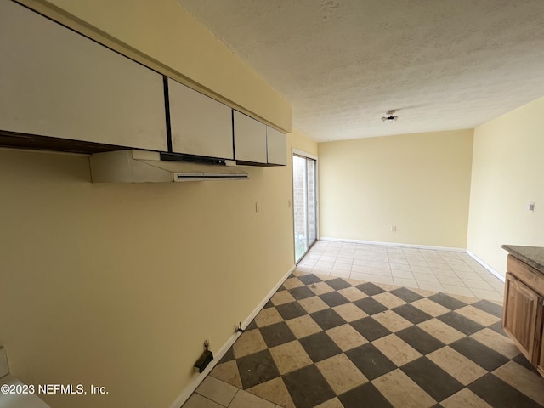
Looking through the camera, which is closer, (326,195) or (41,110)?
(41,110)

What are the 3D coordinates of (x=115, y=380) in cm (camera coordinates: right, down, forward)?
(-84, 95, 119)

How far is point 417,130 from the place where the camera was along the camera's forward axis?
4.43 m

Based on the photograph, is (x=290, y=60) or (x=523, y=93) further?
(x=523, y=93)

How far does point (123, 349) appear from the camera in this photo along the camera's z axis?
1.24 m

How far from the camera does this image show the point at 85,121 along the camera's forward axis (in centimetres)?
77

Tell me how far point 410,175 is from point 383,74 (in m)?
3.55

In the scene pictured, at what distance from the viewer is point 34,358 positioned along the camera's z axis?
901 millimetres

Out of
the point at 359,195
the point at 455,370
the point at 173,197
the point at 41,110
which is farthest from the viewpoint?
the point at 359,195

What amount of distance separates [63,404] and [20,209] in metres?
0.88

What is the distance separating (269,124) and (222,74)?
836 mm

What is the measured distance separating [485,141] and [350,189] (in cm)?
248

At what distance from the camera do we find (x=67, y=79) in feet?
2.35

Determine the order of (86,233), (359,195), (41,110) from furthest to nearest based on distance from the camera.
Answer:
(359,195) → (86,233) → (41,110)

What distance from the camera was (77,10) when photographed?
2.39ft

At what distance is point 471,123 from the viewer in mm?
3932

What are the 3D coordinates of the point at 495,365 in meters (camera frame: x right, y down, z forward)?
(1.89, 1.37, 1.87)

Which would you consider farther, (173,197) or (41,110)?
(173,197)

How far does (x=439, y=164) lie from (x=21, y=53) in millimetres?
5778

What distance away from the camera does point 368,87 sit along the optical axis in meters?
2.24

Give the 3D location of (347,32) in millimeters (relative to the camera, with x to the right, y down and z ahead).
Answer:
(475, -1082, 1398)

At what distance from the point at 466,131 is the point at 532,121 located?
178cm

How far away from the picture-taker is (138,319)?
1.32 metres
